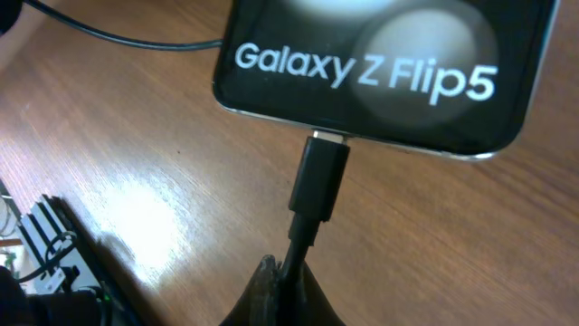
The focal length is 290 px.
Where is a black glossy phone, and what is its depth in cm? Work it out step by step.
Location: (407, 72)
Edge pixels: (214, 79), (536, 79)
Apparent size = 536 - 214 = 322 px
True size ≈ 7.1 cm
Distance = focal length · true size / apparent size = 290 · 7.1 / 322 = 6.4 cm
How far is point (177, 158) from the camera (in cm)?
37.4
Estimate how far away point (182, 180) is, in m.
0.361
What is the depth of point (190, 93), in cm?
40.0
